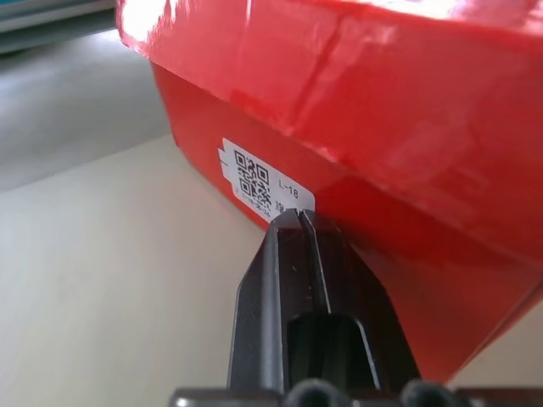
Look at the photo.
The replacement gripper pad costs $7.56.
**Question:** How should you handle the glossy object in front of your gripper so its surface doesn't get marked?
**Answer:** Grip it gently, without scraping.

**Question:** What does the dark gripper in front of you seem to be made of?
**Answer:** It seems to be made of hard black plastic.

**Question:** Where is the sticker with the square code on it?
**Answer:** It is stuck on the side of the red object, near the tip of your gripper.

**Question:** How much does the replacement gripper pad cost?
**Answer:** $7.56

**Question:** Roughly how much farther back than point (465, 344) is point (254, 207)?
**Answer:** roughly 5.0 centimeters

**Question:** How far from the camera would you say point (432, 289) is?
**Answer:** roughly 7.7 centimeters

**Question:** What's the distance from my viewpoint to point (361, 225)?
**Answer:** roughly 8.3 centimeters

**Question:** Could you estimate how far the white code label at (254, 180) is from the camera?
**Answer:** roughly 11.6 centimeters

